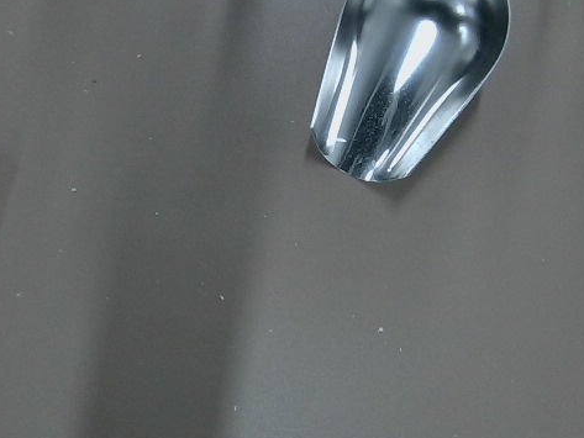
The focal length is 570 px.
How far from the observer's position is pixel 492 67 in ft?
1.085

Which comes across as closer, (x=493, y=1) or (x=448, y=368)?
(x=493, y=1)

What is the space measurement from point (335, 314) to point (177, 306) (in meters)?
0.101

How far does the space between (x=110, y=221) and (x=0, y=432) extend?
0.488 ft

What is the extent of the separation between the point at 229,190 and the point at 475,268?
167 mm

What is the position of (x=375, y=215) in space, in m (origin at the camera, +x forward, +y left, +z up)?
(0.369, -0.054, 0.002)

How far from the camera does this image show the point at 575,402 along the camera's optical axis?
365mm

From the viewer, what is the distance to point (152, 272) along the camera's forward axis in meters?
0.371

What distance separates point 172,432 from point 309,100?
0.229m

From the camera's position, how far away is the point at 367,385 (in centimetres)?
36.8

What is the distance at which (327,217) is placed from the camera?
37.0 centimetres

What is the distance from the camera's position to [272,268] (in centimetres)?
37.0

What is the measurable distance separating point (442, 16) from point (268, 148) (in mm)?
135

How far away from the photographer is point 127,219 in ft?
1.219

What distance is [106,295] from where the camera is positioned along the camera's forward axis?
37.1 cm

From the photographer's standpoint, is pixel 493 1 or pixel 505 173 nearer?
pixel 493 1

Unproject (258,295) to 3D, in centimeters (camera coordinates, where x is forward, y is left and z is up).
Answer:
(37.0, 2.1, -4.9)

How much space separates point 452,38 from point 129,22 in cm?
20.9

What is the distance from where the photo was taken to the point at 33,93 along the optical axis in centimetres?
37.3

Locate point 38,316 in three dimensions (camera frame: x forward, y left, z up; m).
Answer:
(0.372, 0.161, -0.062)

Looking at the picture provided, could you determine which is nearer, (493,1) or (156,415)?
(493,1)
